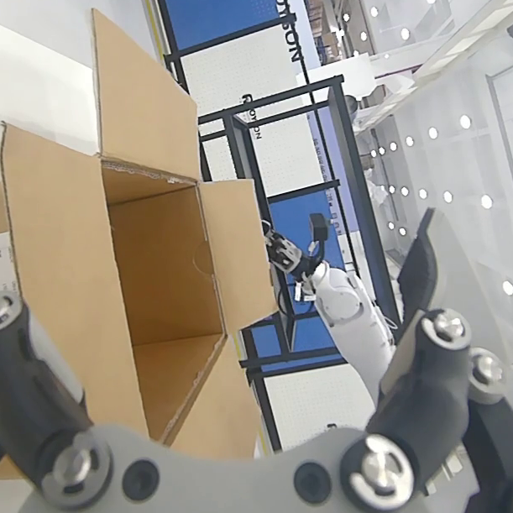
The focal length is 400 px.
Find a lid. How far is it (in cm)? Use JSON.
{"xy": [232, 213], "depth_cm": 62.7}
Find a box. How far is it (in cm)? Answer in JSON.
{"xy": [138, 265], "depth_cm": 59.1}
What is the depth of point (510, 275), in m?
5.061
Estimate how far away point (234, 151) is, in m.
1.216
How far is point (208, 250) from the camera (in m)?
0.574
